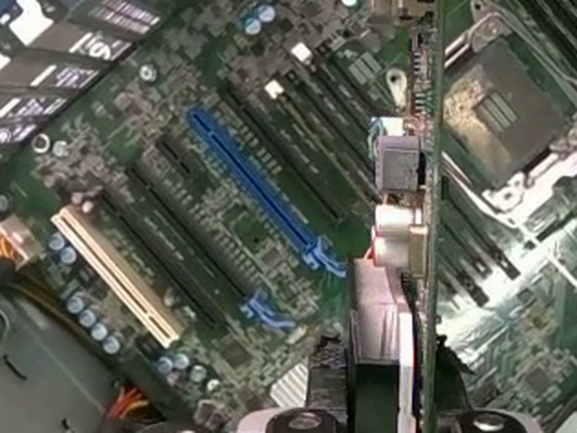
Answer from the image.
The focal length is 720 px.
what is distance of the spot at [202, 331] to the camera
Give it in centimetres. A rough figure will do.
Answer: 38 cm
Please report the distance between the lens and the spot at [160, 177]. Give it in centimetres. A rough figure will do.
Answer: 37 cm
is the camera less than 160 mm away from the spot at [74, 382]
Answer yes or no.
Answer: No
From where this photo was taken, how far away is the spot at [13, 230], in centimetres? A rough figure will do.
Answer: 37 cm
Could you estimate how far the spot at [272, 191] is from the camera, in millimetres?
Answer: 365 mm
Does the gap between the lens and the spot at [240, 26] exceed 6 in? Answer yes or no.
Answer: Yes
